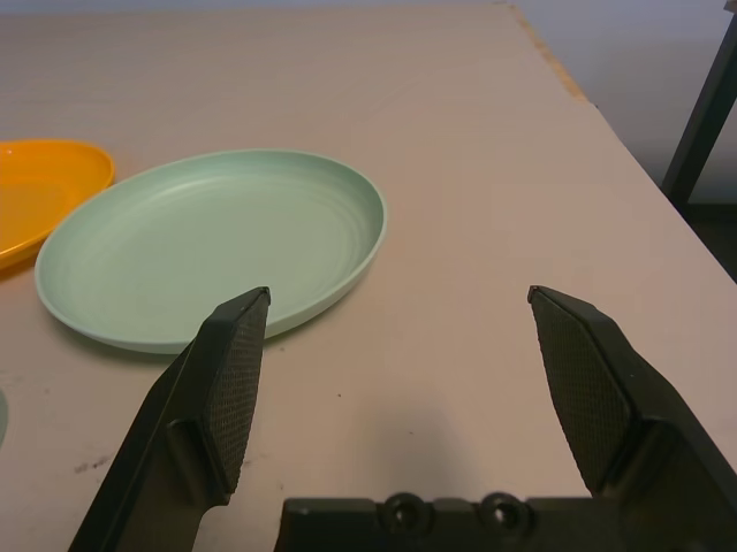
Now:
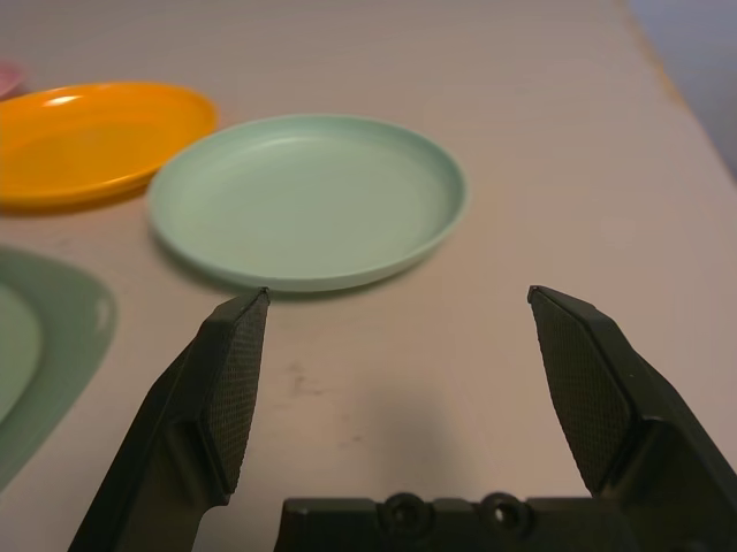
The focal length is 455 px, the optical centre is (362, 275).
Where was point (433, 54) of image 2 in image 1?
[339, 77]
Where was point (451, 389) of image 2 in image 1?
[400, 428]
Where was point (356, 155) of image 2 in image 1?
[270, 189]
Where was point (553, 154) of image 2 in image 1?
[469, 160]
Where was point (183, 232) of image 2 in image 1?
[83, 303]
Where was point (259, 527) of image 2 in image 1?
out of view
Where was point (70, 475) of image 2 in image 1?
out of view
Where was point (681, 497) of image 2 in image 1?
on the gripper
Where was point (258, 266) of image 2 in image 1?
[172, 327]
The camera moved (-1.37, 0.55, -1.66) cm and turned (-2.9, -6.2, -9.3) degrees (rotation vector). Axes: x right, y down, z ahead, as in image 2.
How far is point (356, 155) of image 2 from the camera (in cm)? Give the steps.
Match in image 1: (270, 189)
Lens distortion: small
With the camera's turn undone = (270, 189) rotated by (2.9, 6.2, 9.3) degrees = (336, 157)
Parallax in x = 336 - 356 = -20 px
Pixels from centre = 336 - 362 = -26 px
Depth = (focal length * move right - pixels from centre * move ahead) / parallax = (455 * (-1.37) - (-26) * (-1.66)) / (-20) = (-623.35 - 43.16) / (-20) = -666.51 / (-20) = 33.3 cm
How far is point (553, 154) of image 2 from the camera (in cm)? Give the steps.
Match in image 1: (469, 160)
Lens distortion: small
With the camera's turn undone = (469, 160) rotated by (2.9, 6.2, 9.3) degrees = (544, 155)
Parallax in x = 544 - 553 = -9 px, too small to triangulate
Estimated depth: about 34.5 cm
